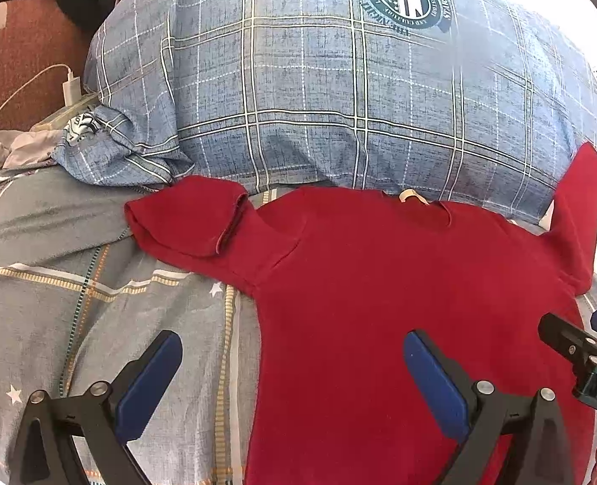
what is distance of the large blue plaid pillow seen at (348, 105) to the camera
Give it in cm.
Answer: 31.2 cm
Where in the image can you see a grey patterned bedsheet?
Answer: (72, 275)
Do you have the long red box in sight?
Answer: no
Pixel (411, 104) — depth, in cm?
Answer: 30.5 cm
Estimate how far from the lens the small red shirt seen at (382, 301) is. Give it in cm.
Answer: 19.9 cm
